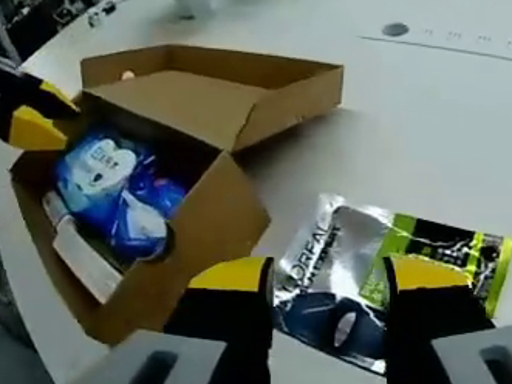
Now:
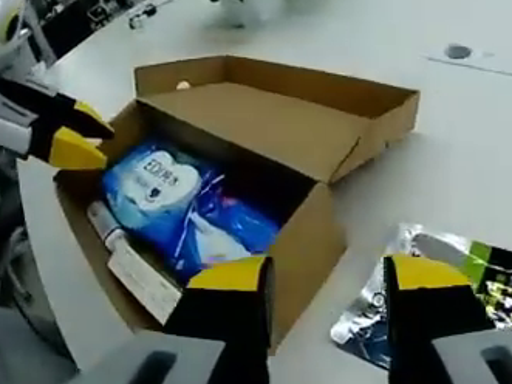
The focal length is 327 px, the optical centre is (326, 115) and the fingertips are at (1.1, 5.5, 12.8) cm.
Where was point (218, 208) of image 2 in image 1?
[149, 187]
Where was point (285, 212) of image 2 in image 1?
[192, 182]
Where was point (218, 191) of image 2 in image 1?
[150, 171]
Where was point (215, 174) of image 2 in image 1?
[147, 155]
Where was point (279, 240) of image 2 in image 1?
[181, 208]
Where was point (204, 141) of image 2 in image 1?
[140, 125]
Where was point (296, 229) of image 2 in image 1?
[201, 198]
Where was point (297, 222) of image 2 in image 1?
[202, 190]
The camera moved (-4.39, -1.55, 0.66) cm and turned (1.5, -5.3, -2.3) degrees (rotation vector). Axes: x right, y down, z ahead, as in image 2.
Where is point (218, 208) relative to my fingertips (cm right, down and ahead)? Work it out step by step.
Match in image 1: (149, 187)
Lens distortion: too large to triangulate
Estimated depth ≈ 26.0 cm
Right of the camera ≈ -9.2 cm
Down from the camera ≈ 7.9 cm
From the fingertips = (right, down, depth) − fingertips = (-9.2, 7.9, 26.0) − (1.1, 5.5, 12.8) = (-10.3, 2.4, 13.2) cm
Would the fingertips close on that exact spot? no
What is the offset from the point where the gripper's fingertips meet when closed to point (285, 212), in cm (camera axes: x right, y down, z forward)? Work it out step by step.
Match in image 1: (192, 182)
Lens distortion: too large to triangulate
Estimated depth ≈ 25.5 cm
Right of the camera ≈ -3.3 cm
Down from the camera ≈ 7.9 cm
From the fingertips = (right, down, depth) − fingertips = (-3.3, 7.9, 25.5) − (1.1, 5.5, 12.8) = (-4.4, 2.4, 12.7) cm
Would the fingertips close on that exact spot? no
